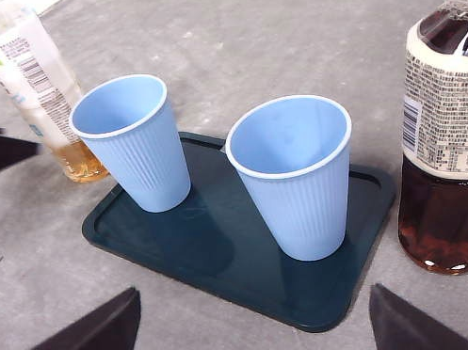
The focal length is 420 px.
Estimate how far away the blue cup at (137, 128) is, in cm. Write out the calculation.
Real size ≈ 12.0 cm
Edge pixels: (100, 85), (189, 188)
Size in the image = sqrt((189 - 100)^2 + (188 - 85)^2) = 136 px
Depth = focal length * real size / size in the image = 420 * 12.0 / 136 = 37.1 cm
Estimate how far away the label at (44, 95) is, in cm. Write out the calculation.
Real size ≈ 11.2 cm
Edge pixels: (5, 32), (73, 141)
Size in the image = sqrt((73 - 5)^2 + (141 - 32)^2) = 128 px
Depth = focal length * real size / size in the image = 420 * 11.2 / 128 = 36.8 cm
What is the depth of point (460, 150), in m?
0.218
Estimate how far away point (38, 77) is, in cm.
36.6
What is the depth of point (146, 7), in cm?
76.2
